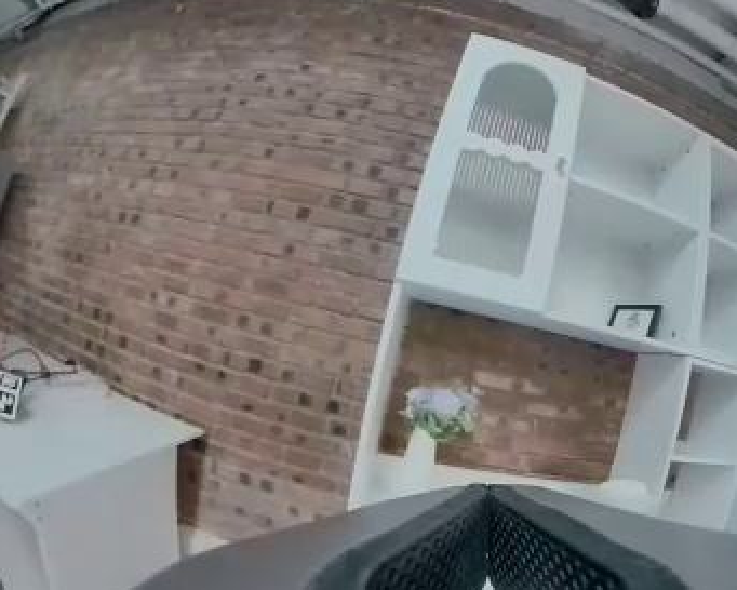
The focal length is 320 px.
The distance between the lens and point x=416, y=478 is 671 mm.
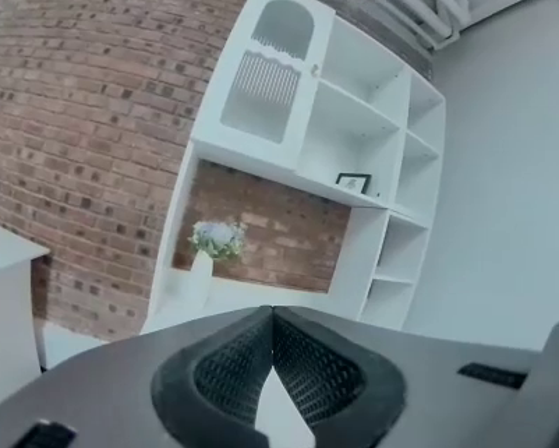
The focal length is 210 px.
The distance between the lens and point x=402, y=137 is 708 mm.
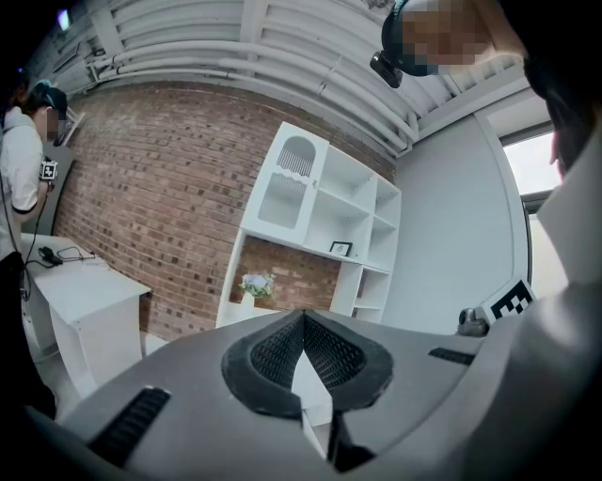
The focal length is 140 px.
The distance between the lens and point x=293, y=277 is 954 mm.
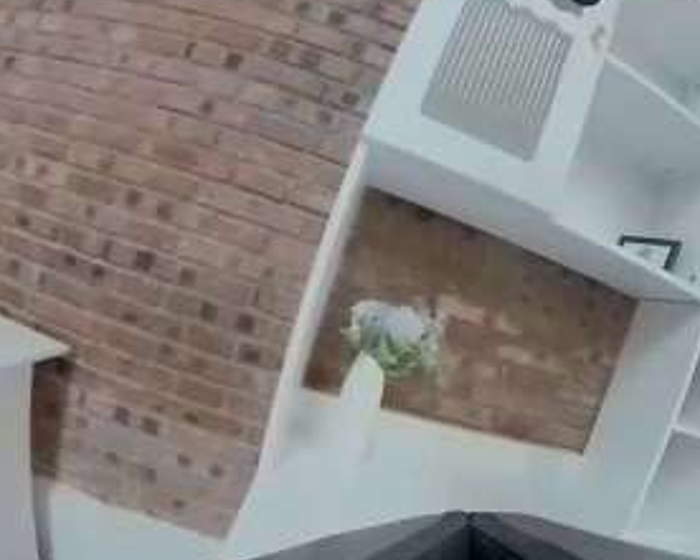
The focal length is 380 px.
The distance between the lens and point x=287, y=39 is 816 mm.
